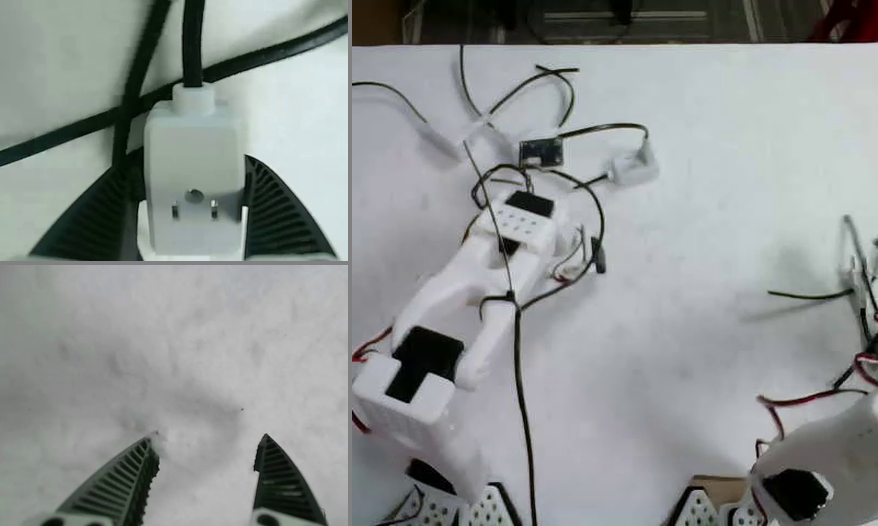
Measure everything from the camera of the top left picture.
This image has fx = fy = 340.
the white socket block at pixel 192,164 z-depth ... 0.10 metres
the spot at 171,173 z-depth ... 0.10 metres
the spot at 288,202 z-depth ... 0.10 metres
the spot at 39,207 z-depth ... 0.14 metres
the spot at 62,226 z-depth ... 0.09 metres
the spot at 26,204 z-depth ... 0.13 metres
